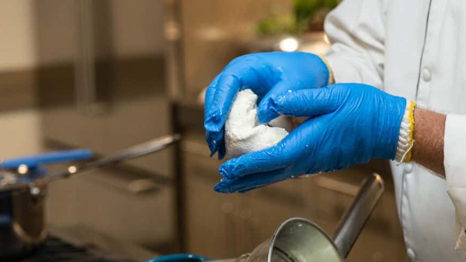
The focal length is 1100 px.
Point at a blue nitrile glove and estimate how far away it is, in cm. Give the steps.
Pixel: (322, 136)
Edges: (215, 187), (405, 100)
Span in the image = √((405 - 215)² + (187 - 100)²) = 209 px
Actual span ≈ 22.3 cm
Depth = focal length · actual span / span in the image = 1100 · 22.3 / 209 = 117.4 cm
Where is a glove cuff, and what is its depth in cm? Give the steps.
Pixel: (405, 135)
Edges: (401, 162), (410, 101)
Span in the image = √((410 - 401)² + (162 - 101)²) = 62 px
Actual span ≈ 6.7 cm
Depth = focal length · actual span / span in the image = 1100 · 6.7 / 62 = 118.9 cm
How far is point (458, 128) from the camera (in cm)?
117.0
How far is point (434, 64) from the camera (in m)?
1.379
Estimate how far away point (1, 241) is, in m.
1.547
